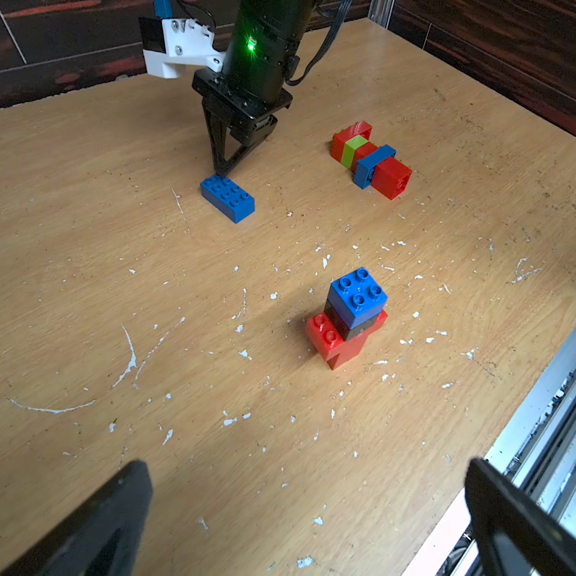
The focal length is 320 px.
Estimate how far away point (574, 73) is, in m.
0.574
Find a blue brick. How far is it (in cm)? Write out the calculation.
Pixel: (228, 198)
Opposite edges: (206, 178), (249, 215)
Apparent size = sqrt((249 - 206)^2 + (215 - 178)^2) = 57 px
True size: about 6.8 cm
Depth = focal length * true size / apparent size = 320 * 6.8 / 57 = 38.2 cm
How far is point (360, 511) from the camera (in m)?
0.249
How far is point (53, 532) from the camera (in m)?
0.066
